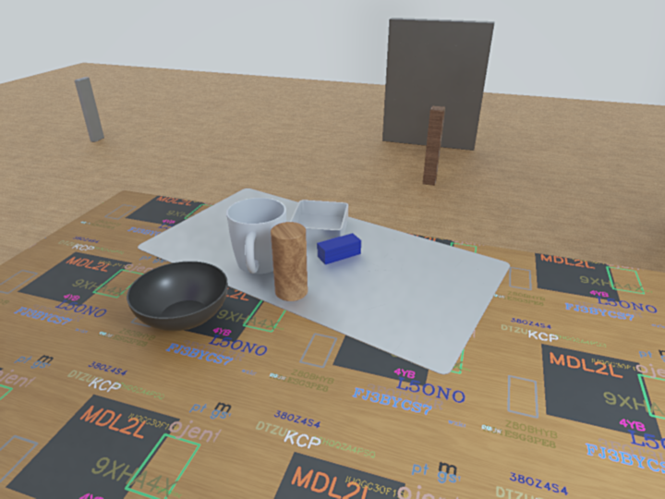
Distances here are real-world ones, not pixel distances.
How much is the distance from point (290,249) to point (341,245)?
0.117 m

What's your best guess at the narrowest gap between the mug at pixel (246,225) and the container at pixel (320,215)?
0.026 m

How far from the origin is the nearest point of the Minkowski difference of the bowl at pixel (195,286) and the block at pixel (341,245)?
0.134 m

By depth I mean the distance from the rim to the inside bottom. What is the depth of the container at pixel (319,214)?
0.022 m

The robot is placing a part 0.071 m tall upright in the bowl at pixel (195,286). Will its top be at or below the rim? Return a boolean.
false

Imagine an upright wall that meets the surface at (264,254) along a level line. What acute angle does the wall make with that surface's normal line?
85 degrees

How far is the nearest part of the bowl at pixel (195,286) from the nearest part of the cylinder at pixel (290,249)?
0.052 m

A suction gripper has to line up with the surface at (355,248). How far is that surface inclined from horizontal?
89 degrees

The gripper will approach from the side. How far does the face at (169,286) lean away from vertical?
41 degrees

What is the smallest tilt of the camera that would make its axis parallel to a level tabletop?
32 degrees

